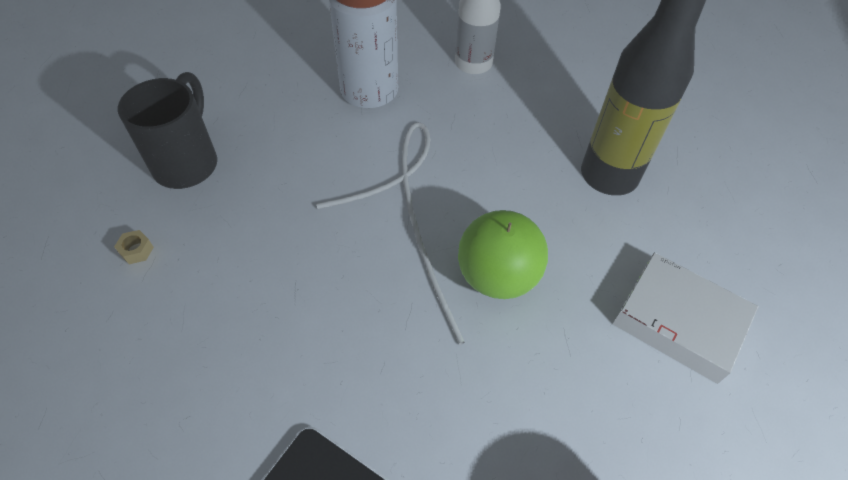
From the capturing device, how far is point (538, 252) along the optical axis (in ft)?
1.577

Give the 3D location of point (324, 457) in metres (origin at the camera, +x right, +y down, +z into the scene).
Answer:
(-0.073, 0.159, 0.438)

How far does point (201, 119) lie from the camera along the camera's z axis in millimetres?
562

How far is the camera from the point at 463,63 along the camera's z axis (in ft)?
2.235

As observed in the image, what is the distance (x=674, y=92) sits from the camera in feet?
1.586

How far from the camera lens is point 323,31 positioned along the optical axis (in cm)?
72.6

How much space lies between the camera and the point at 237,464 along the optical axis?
442 millimetres

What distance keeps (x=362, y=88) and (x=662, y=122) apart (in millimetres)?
296

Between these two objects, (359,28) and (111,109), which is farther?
(111,109)

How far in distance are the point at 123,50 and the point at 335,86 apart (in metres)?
0.258

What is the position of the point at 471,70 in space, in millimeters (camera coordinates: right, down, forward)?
(54, -194, 684)

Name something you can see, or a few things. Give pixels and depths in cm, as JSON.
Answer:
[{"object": "mug", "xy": [173, 142], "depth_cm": 53.7}]

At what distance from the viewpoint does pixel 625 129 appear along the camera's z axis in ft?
1.712

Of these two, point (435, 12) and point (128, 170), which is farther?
point (435, 12)

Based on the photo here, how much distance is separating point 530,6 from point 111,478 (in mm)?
679

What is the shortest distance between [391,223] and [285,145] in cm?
15.0

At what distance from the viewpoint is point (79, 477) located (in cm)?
43.5

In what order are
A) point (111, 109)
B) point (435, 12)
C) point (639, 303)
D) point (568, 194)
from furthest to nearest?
point (435, 12) > point (111, 109) > point (568, 194) > point (639, 303)
